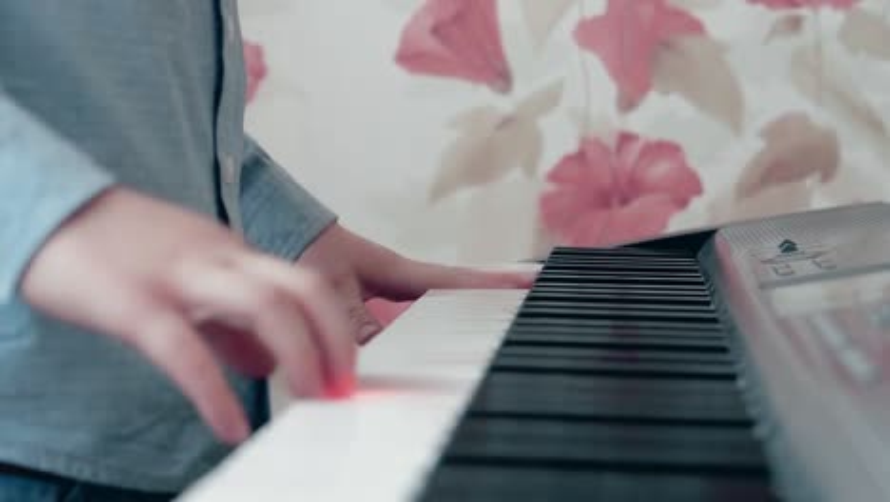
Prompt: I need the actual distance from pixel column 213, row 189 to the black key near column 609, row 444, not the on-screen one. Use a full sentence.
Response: From pixel column 213, row 189 to the black key near column 609, row 444 it is 31.0 centimeters.

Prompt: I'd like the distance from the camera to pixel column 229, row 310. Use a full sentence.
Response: Pixel column 229, row 310 has a depth from the camera of 55.3 centimeters.

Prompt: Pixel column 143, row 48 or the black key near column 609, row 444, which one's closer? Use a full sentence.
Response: Comparing the black key near column 609, row 444 with pixel column 143, row 48, the nearer to the camera is the black key near column 609, row 444.

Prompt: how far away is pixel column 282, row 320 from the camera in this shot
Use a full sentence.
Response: In camera coordinates, pixel column 282, row 320 has a depth of 55.3 centimeters.

